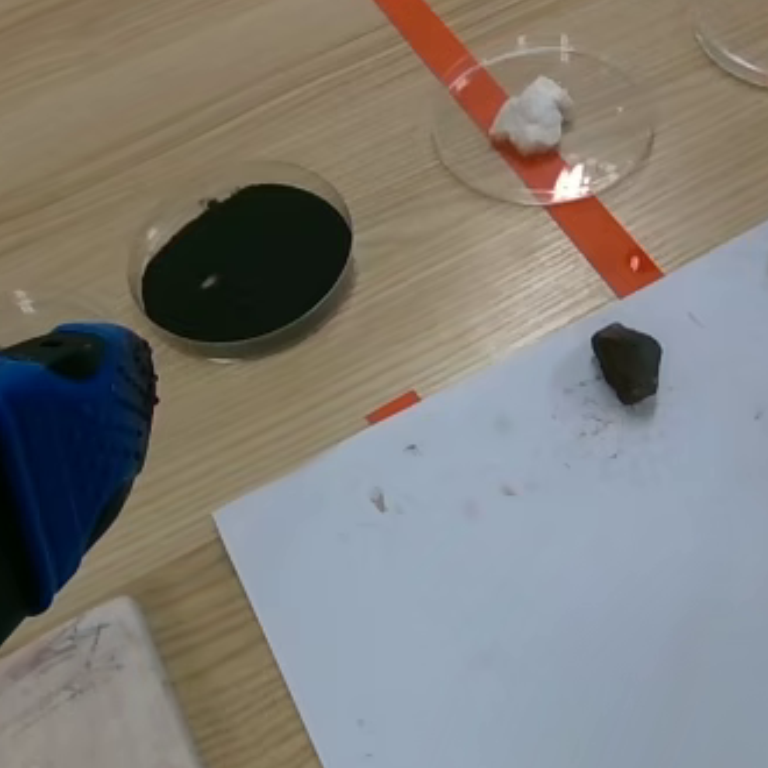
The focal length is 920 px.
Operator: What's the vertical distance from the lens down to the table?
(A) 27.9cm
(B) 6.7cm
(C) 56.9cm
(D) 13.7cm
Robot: (A)
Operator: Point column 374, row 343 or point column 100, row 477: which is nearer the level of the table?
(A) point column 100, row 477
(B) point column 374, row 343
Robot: (B)
